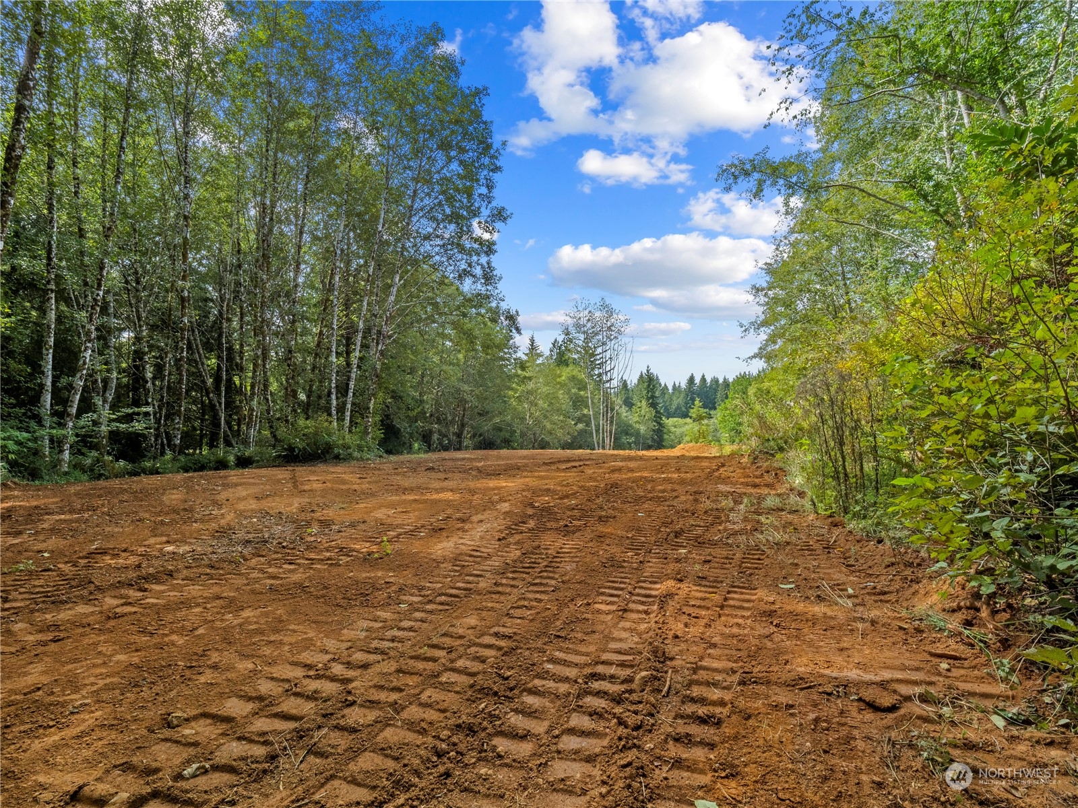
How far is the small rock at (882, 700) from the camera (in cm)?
183.8
